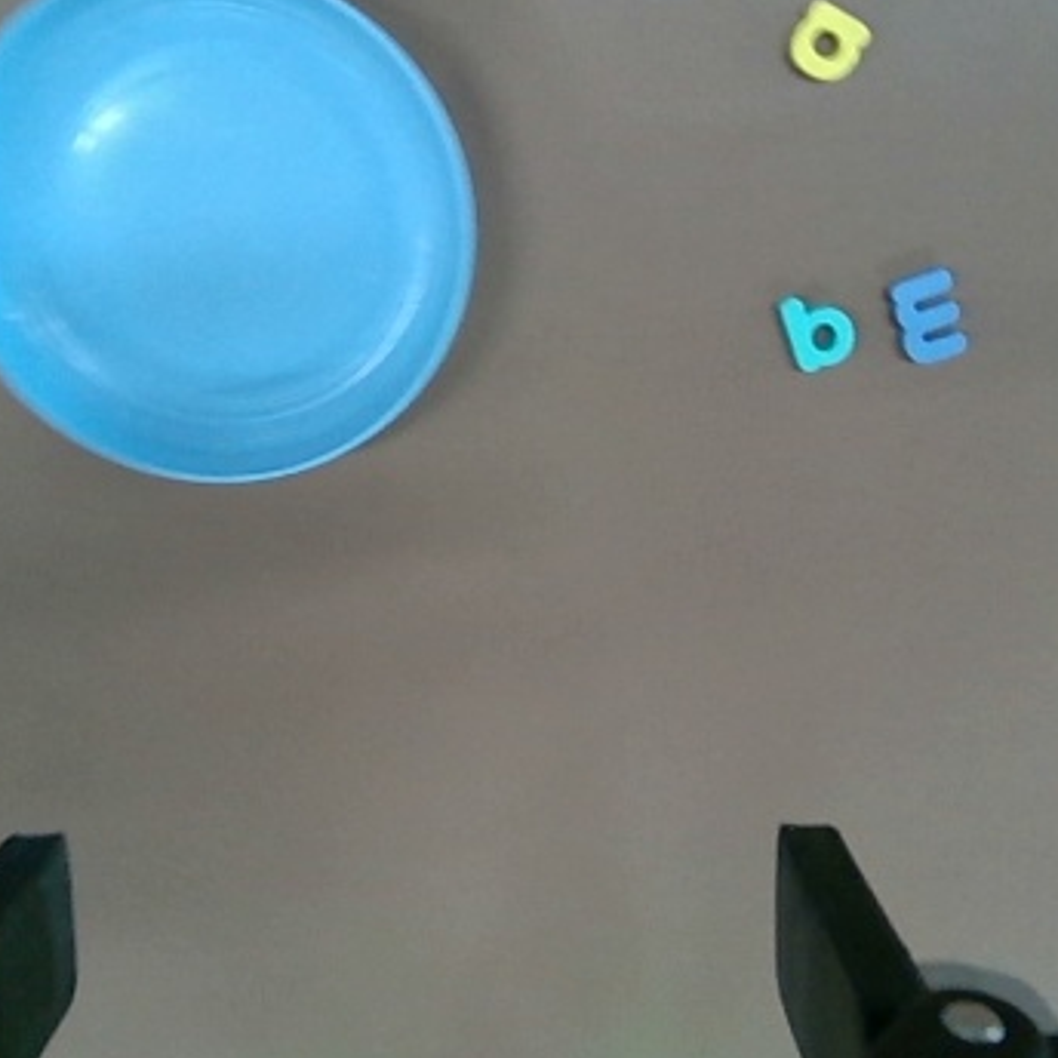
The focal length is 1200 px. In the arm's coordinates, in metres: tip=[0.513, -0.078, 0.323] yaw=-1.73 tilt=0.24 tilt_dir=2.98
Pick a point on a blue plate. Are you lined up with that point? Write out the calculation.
Blue plate: at (201, 219)
Where the gripper would land: (475, 290)
Error right in the picture: about -0.104 m
Error up in the picture: about 0.032 m
Picture right, in the arm's axes = (cos(yaw), sin(yaw)) = (cos(-1.73), sin(-1.73)) = (-0.159, -0.987)
Picture up, in the arm's axes = (-sin(yaw), cos(yaw)) = (0.987, -0.159)
Move = error right * picture right + error up * picture up = -0.104 * (-0.159, -0.987) + 0.032 * (0.987, -0.159) = (0.048, 0.098) m
Goal = tip + move = (0.513, -0.078) + (0.048, 0.098) = (0.561, 0.020) m
Distance to move = sqrt(0.048^2 + 0.098^2) = 0.109 m
Lined up (within 0.02 m)? 0.109 >= 0.02, so no
